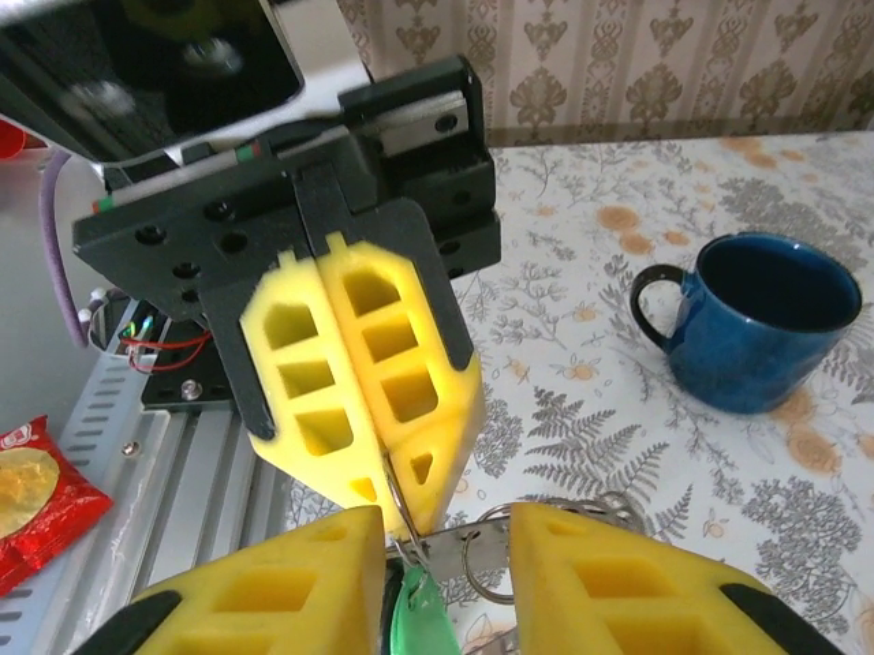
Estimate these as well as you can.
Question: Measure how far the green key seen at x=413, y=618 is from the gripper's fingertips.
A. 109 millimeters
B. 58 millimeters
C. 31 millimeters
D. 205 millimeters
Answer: C. 31 millimeters

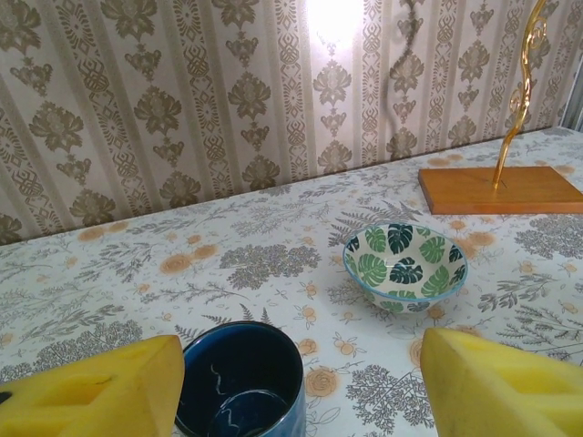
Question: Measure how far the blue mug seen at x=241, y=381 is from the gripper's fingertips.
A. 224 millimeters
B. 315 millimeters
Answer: A. 224 millimeters

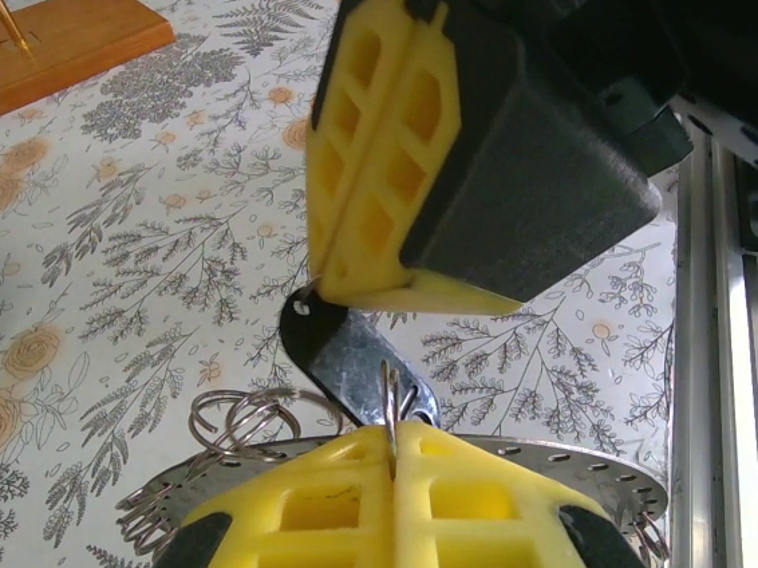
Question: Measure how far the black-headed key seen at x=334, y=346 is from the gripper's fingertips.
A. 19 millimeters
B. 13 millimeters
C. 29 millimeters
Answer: C. 29 millimeters

